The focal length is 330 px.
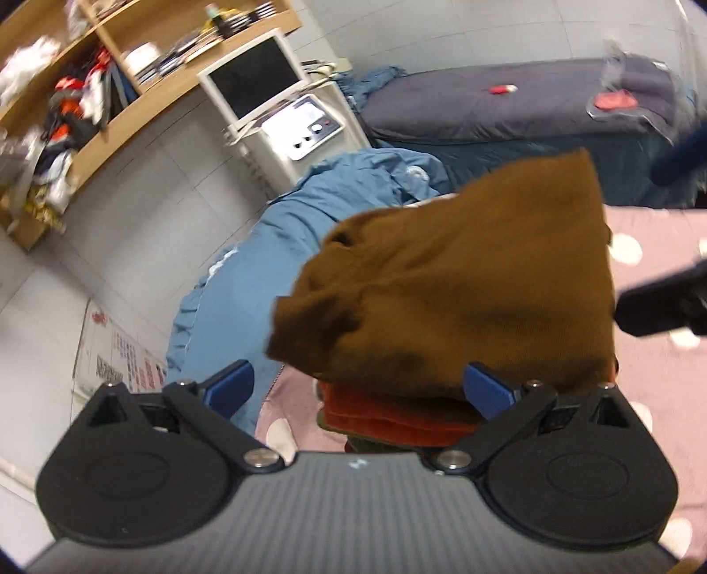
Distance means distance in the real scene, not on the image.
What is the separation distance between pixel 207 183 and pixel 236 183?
5.60 inches

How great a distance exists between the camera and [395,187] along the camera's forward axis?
0.777 m

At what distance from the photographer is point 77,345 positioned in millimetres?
700

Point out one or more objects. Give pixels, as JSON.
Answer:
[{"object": "orange-red garment", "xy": [398, 415]}, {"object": "folded brown knit garment", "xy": [464, 287]}, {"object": "pink polka-dot sheet", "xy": [654, 380]}]

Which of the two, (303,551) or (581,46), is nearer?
(303,551)

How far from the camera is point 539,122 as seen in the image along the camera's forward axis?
86.9 centimetres

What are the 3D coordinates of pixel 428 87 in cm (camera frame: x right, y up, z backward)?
(36.4, 101.6, -144.0)

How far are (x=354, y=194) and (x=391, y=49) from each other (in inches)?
65.09

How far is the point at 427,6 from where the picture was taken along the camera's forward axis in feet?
4.322

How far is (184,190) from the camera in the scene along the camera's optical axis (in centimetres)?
125.2

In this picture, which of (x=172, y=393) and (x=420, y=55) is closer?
(x=172, y=393)

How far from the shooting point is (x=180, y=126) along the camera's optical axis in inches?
45.23

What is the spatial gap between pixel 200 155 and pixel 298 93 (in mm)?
521

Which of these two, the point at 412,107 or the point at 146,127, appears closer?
the point at 146,127

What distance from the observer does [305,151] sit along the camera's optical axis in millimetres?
1052

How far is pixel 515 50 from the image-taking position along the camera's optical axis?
122.7cm

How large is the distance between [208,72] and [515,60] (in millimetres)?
1473

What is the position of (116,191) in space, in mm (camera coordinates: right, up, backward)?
(-989, 389, -1047)
